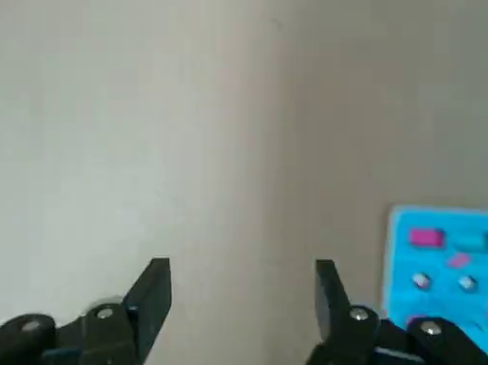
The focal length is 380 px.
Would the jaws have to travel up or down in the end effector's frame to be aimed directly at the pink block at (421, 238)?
Down
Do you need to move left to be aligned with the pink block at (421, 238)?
No
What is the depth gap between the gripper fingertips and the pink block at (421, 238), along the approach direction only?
10.8 cm
